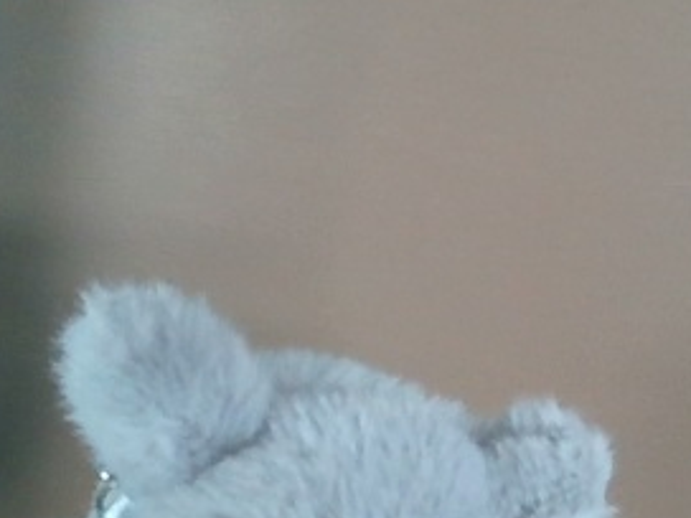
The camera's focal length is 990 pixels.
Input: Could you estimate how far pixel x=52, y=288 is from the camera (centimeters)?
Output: 45.0 centimeters
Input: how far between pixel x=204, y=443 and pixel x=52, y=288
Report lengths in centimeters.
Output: 33.2 centimeters
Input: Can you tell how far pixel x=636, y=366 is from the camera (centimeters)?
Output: 40.0 centimeters
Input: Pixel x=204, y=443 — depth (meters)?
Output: 0.139 meters
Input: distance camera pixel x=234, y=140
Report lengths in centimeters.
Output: 42.7 centimeters
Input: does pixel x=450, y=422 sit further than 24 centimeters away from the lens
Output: no
